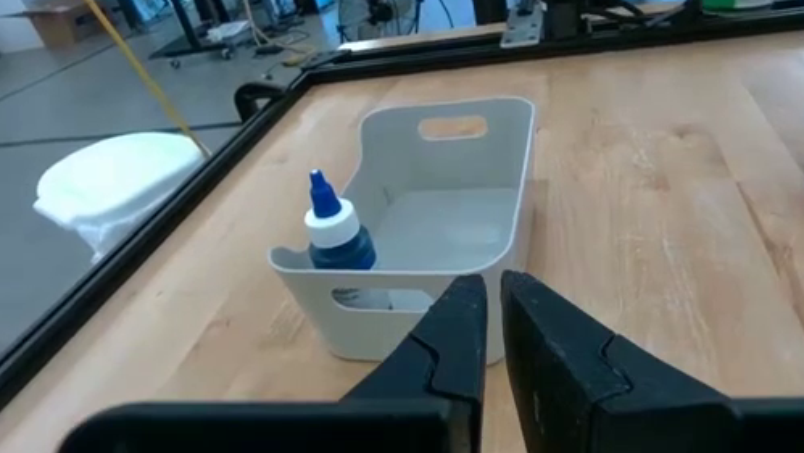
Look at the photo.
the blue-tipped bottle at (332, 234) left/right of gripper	Left
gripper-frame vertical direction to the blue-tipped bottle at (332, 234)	Down
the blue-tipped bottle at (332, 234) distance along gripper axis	15.6 centimetres
